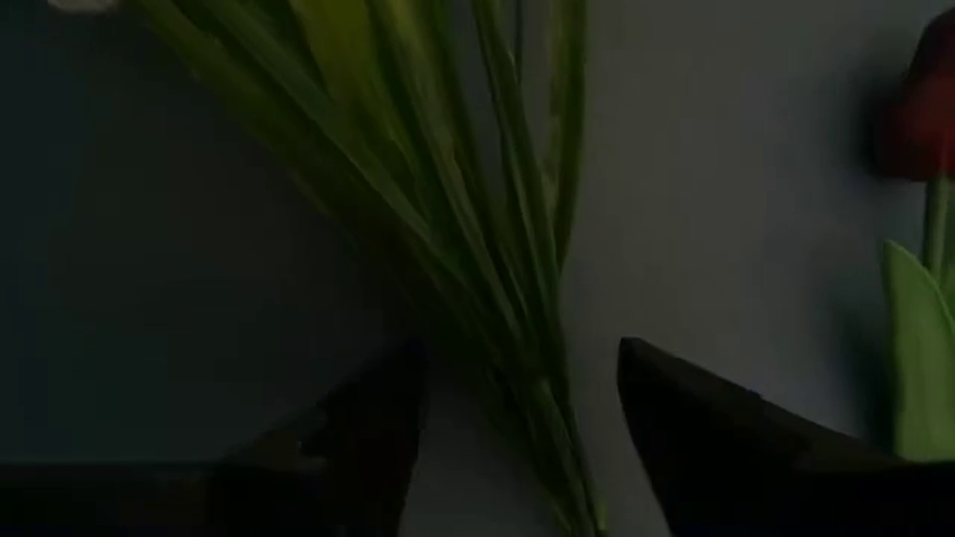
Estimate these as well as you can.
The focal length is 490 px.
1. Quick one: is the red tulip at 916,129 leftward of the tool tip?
No.
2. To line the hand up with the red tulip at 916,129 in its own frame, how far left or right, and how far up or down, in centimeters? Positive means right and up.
[10.2, 4.8]
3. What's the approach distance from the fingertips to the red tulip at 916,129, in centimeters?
3.2
